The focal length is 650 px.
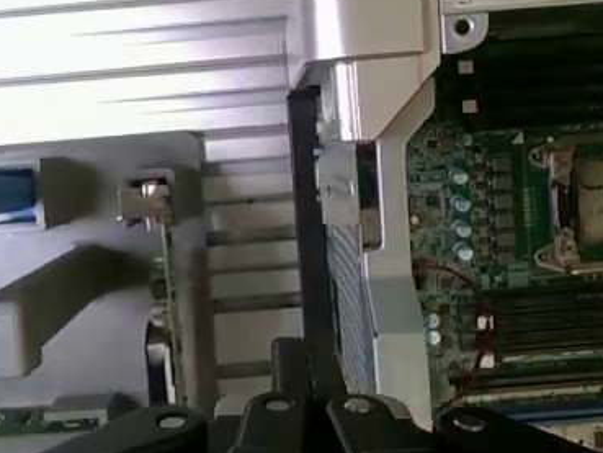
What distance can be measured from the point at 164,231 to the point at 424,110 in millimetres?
137

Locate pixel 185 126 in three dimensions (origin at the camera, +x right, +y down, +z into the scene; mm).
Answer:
(-67, -58, 364)

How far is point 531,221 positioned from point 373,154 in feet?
0.586

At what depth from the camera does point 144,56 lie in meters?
0.358

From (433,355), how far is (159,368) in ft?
0.518

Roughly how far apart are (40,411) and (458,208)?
10.33 inches

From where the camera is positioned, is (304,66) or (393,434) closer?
(393,434)

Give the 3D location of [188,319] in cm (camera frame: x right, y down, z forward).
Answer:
(-6.6, 5.4, 37.8)

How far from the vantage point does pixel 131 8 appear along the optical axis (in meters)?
0.355

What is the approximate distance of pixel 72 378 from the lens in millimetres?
368

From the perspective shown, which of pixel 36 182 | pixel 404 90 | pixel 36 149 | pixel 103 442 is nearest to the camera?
pixel 103 442

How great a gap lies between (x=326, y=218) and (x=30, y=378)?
198mm

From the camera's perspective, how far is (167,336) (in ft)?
0.993

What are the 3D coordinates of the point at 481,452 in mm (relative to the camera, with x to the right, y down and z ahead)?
(27, 34, 102)

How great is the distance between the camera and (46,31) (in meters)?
0.353

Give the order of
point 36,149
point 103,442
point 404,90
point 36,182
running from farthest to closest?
point 36,149, point 36,182, point 404,90, point 103,442

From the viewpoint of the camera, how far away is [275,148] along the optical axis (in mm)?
369

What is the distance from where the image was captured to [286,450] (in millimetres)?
95

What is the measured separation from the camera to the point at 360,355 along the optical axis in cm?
25.2

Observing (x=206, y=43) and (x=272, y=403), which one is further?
(x=206, y=43)

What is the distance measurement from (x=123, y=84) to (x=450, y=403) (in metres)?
0.260

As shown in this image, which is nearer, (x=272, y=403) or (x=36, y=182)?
(x=272, y=403)

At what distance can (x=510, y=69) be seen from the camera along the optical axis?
35.4 cm
